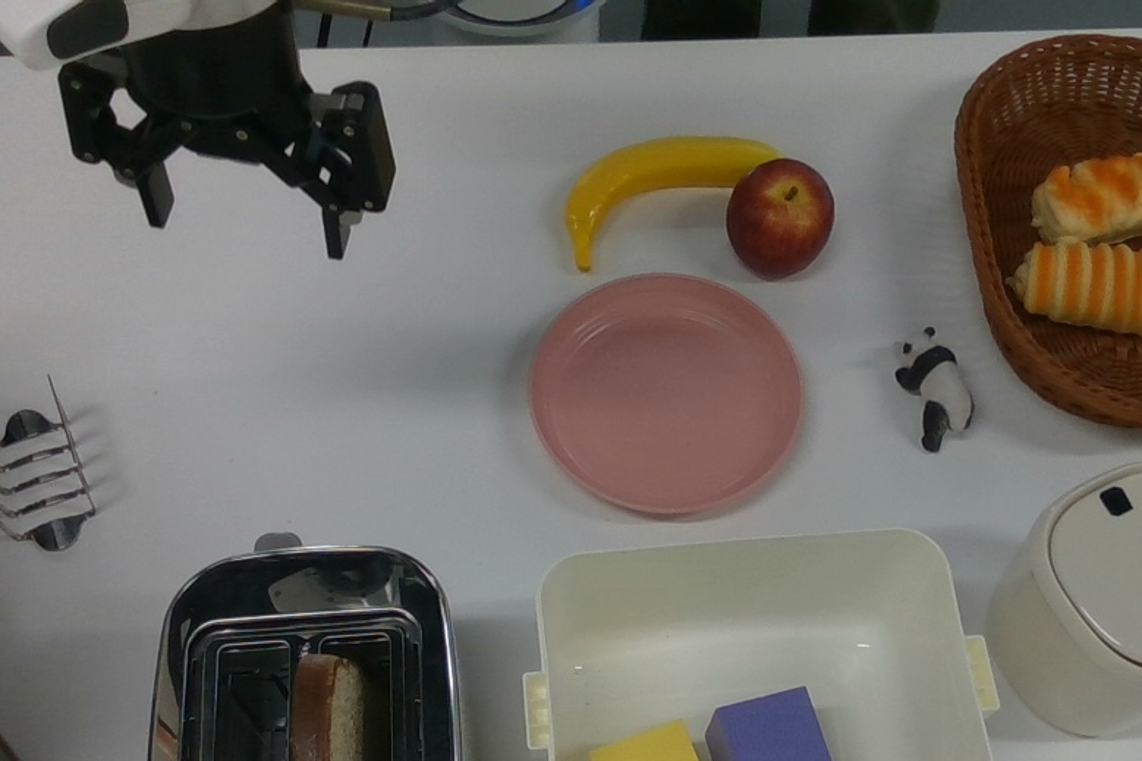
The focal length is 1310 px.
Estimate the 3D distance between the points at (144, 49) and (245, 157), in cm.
8.9
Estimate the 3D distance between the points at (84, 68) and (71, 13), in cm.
11.5
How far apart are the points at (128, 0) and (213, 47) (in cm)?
4.5
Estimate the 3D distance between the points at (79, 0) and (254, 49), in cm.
8.0
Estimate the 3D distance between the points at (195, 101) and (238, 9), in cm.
5.6
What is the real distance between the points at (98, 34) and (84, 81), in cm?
10.4
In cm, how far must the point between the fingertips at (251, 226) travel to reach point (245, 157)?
6.7
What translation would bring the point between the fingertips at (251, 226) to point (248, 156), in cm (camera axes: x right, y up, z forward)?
1.6, 1.9, -6.3
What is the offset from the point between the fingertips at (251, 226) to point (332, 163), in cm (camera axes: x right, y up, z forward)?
5.1, 2.2, -4.1
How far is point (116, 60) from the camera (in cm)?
59.8
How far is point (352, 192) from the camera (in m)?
0.640
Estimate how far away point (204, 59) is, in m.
0.538
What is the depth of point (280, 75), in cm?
57.1
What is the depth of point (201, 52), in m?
0.534
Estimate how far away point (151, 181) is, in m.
0.653
